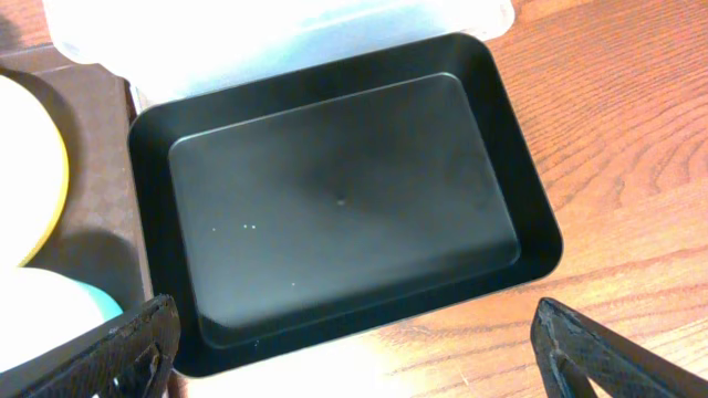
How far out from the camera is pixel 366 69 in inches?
10.91

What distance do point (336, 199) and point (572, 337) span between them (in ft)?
0.71

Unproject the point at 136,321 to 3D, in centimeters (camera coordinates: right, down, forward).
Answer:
(-4.9, 2.9, 8.2)

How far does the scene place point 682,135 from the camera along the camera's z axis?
0.992 ft

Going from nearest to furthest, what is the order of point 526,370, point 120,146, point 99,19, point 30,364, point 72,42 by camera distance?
1. point 30,364
2. point 72,42
3. point 99,19
4. point 526,370
5. point 120,146

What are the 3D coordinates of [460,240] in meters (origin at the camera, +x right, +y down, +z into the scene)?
(0.085, 0.033, 0.278)

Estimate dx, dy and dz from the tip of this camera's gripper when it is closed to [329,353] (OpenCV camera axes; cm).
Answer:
(-1.6, 8.0, 16.8)

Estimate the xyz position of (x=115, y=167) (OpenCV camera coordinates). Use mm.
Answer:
(-187, -24, 283)

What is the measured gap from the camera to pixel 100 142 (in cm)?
28.7

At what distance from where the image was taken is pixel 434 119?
0.30 metres

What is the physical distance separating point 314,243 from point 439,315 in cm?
10.9

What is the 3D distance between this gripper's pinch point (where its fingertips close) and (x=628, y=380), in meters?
0.06

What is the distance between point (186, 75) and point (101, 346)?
0.713ft

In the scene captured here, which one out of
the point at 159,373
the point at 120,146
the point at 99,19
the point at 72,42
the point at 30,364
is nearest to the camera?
the point at 30,364

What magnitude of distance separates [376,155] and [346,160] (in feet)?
0.08

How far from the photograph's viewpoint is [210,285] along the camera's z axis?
0.27 m

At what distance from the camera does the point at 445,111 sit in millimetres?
298

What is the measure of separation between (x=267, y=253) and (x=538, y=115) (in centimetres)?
25.1

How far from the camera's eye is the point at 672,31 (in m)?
0.32

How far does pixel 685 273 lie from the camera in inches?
11.00

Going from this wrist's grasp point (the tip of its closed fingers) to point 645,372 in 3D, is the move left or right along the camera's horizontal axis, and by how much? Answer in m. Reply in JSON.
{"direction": "right", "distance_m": 0.048}

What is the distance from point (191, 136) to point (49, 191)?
4.40 inches

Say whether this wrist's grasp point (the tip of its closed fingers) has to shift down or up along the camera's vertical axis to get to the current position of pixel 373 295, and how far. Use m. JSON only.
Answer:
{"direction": "down", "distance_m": 0.039}

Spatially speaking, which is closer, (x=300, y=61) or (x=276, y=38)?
(x=276, y=38)

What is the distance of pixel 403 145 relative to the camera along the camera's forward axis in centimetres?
29.2

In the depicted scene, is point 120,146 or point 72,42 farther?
point 120,146
